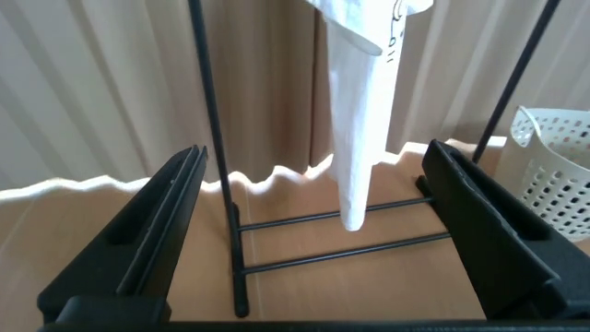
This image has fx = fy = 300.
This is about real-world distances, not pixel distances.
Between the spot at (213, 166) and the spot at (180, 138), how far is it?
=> around 16.9 cm
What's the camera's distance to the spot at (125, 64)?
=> around 89.5 cm
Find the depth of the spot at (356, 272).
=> around 95.2 cm
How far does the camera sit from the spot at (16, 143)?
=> around 101.6 cm
